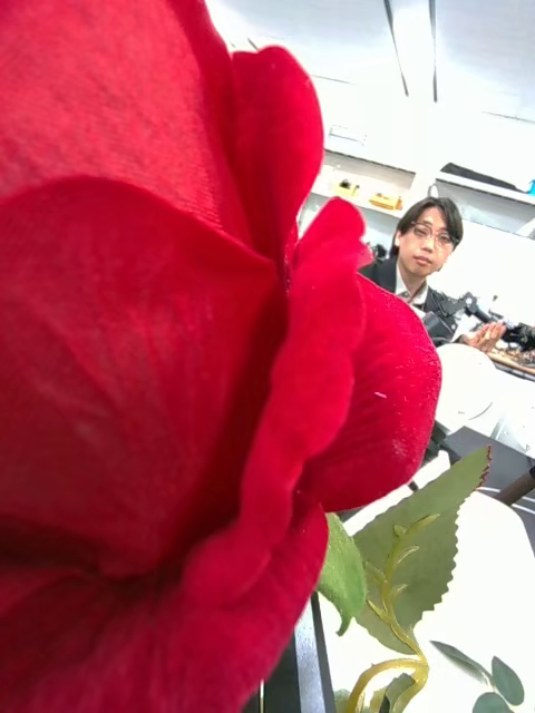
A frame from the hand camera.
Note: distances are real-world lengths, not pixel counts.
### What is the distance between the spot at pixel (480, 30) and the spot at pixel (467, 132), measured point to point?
Around 148 centimeters

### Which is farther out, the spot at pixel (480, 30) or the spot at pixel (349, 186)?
The spot at pixel (349, 186)

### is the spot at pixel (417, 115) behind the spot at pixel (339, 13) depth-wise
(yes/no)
Yes

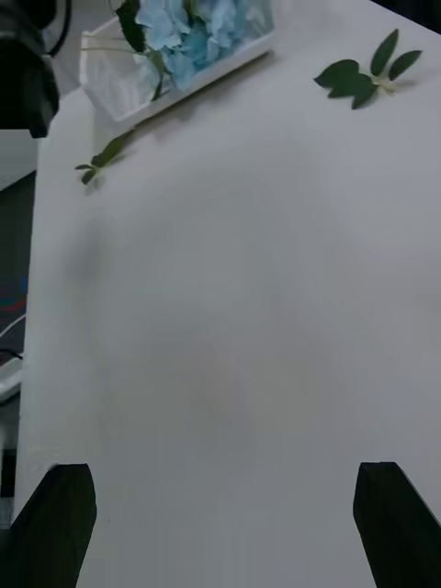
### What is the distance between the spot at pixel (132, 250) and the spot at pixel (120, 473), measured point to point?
Around 30 centimeters

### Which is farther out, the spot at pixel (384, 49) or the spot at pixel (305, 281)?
The spot at pixel (384, 49)

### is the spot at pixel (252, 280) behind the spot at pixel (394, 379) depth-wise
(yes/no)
Yes

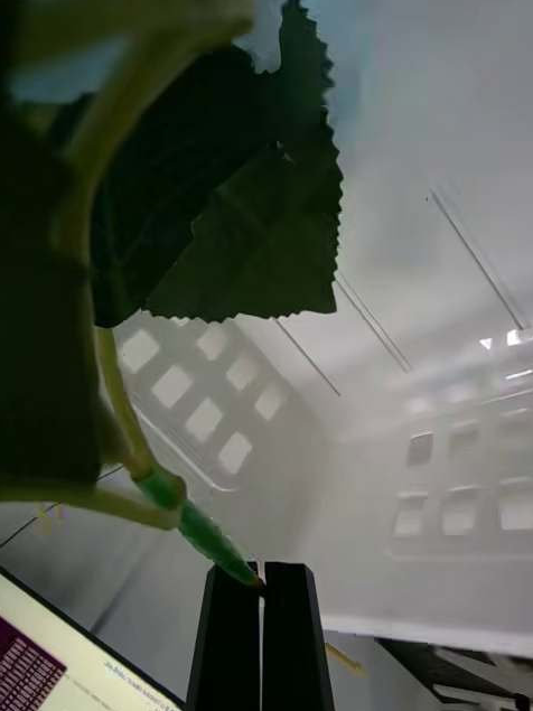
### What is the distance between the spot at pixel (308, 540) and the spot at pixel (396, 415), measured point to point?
Around 9 centimeters

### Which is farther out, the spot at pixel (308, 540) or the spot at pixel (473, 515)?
The spot at pixel (308, 540)

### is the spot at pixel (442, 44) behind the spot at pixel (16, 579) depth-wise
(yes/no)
No

